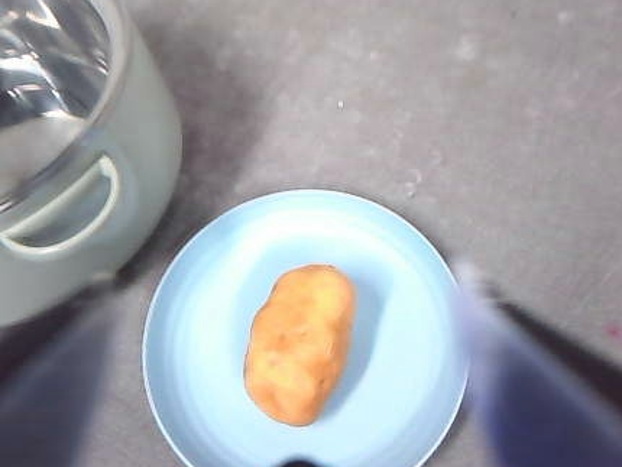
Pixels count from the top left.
**Question:** Estimate the distance from the camera to the potato located at x=298, y=343.
**Answer:** About 14.3 inches

**Question:** How far forward until the jaws are level with the plate located at x=207, y=359?
**Answer:** About 9.0 inches

**Question:** Find: distance between gripper tips and the steamer located at x=128, y=184.
**Answer:** About 11.2 inches

**Question:** In which direction and by how much should the end effector translate sideways to align with the plate located at x=207, y=359?
**Answer:** 2.0 inches left

